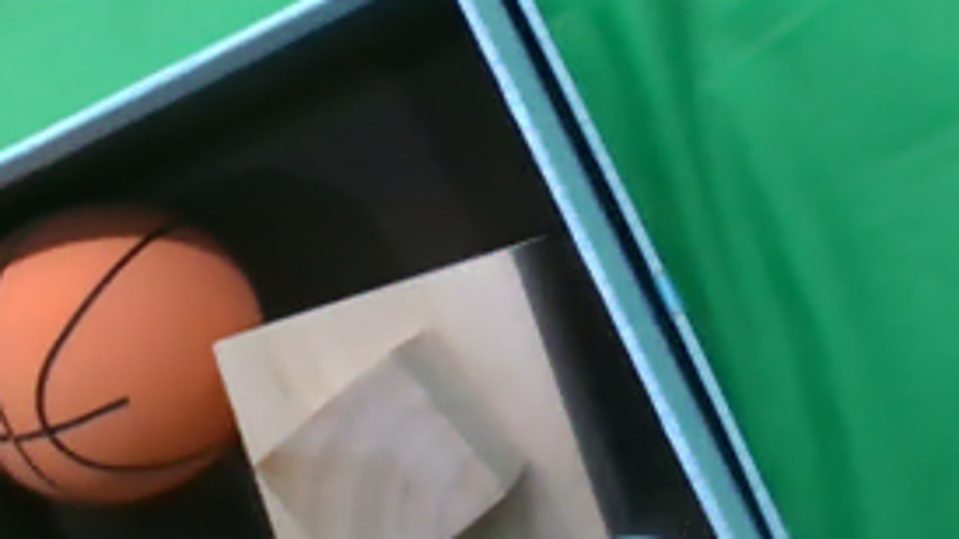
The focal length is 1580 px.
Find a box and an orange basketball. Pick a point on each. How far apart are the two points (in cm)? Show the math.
Box: at (369, 134), depth ≈ 34.5 cm
Orange basketball: at (103, 302), depth ≈ 29.2 cm
Difference across the image ≈ 5.3 cm
Depth difference = 34.5 − 29.2 = 5.3 cm
Total distance = √(difference across the image² + depth difference²) = √(5.3² + 5.3²) = 7.5 cm
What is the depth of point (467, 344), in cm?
28.4
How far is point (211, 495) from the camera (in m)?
0.350
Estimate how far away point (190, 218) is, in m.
0.349
